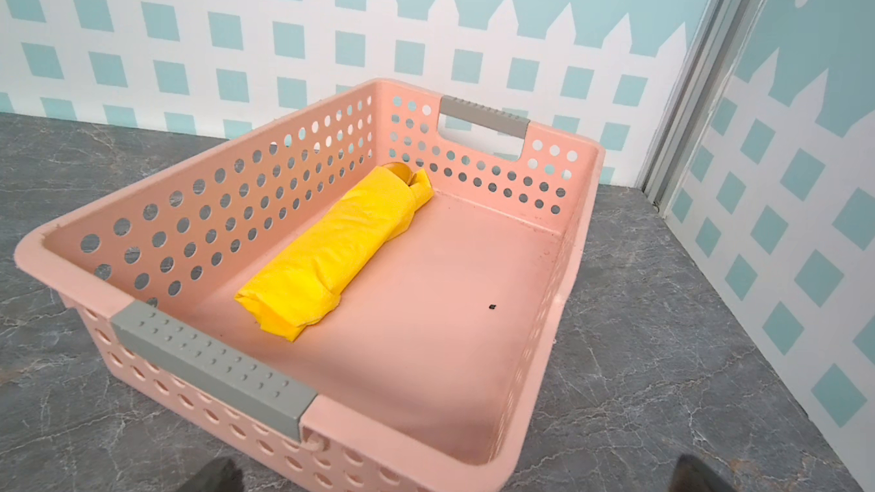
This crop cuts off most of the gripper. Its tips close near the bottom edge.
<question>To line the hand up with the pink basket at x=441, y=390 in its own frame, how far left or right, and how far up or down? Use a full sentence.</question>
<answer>The alignment correction needed for the pink basket at x=441, y=390 in the gripper frame is 5mm left and 93mm down.</answer>
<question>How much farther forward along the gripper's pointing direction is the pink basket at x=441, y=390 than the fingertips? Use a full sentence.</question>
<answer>Along the tool axis, the pink basket at x=441, y=390 sits beyond the tool tip by 121mm.</answer>
